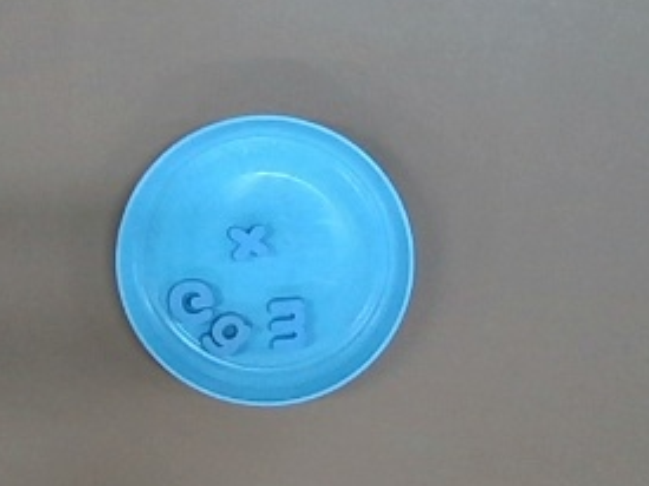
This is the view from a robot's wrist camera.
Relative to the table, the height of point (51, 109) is 0.0 centimeters.
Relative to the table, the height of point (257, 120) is 1.9 centimeters.
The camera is 61.4 centimeters above the table.
